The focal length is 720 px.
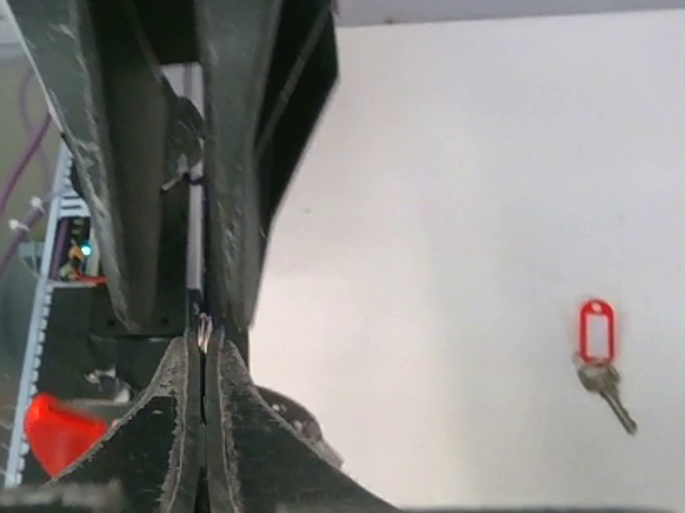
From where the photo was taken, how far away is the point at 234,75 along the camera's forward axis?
140 millimetres

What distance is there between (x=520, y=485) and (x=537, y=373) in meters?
0.082

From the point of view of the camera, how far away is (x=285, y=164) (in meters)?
0.185

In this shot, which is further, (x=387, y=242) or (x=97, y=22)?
(x=387, y=242)

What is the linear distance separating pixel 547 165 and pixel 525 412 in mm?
226

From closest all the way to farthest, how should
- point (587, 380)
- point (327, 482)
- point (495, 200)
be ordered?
point (327, 482) < point (587, 380) < point (495, 200)

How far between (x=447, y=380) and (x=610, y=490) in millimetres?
118

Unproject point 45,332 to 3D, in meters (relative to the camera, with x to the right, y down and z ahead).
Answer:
(-0.221, 0.057, 0.508)

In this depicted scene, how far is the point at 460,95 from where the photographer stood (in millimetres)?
682

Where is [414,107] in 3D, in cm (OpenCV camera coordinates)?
(6.1, -13.4, 67.2)

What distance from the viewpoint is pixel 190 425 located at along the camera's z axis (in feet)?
0.312

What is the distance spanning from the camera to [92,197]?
0.150 metres

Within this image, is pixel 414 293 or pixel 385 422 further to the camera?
pixel 414 293

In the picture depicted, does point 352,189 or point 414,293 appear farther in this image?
point 352,189

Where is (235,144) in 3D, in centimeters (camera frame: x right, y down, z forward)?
(-2.2, -2.3, 14.4)

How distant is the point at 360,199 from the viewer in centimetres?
60.8

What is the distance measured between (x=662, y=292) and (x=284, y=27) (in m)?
0.480

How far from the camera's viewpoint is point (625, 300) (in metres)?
0.567

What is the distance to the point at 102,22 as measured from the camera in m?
0.143

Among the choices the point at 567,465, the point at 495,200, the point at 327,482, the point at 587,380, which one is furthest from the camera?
the point at 495,200

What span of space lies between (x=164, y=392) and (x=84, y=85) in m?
0.070

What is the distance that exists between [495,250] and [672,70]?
0.273m

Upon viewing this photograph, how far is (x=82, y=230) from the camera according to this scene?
1.847 feet
